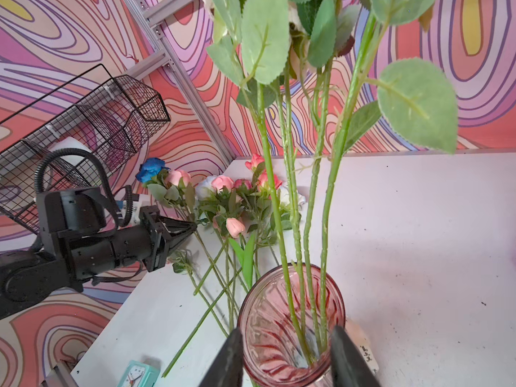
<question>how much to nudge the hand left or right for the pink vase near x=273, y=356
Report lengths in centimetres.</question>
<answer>Left: 0.6 cm</answer>
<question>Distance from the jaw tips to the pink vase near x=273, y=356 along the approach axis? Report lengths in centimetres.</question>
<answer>7.4 cm</answer>
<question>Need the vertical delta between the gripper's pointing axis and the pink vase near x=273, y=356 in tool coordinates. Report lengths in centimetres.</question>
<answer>Down: 12.7 cm</answer>
